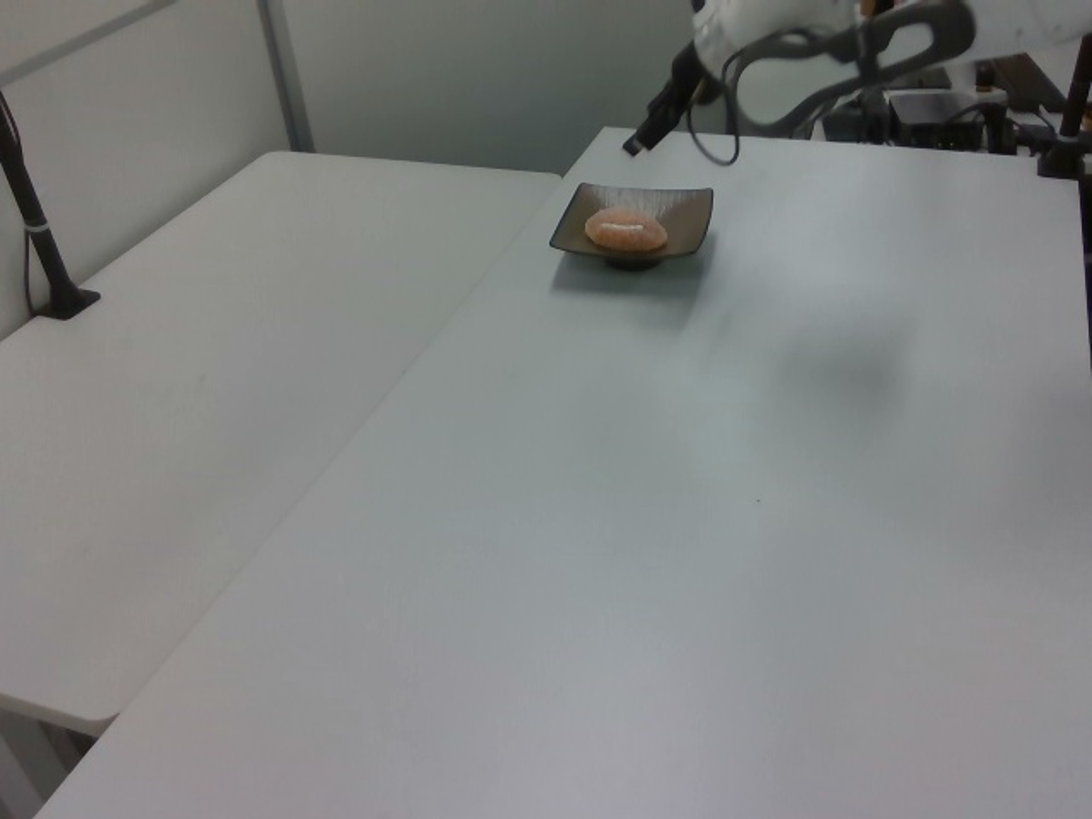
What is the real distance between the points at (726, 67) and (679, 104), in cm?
8.9
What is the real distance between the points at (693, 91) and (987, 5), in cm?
37.9
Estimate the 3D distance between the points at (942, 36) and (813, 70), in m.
0.130
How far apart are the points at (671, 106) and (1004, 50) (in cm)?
41.1
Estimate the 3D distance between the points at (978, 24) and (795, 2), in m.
0.216
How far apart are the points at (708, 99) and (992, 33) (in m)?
0.374
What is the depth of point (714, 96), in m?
1.277
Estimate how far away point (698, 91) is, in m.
1.270
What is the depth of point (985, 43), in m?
0.990
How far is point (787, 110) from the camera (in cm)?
109.7
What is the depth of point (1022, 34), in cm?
97.8
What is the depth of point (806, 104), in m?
1.088
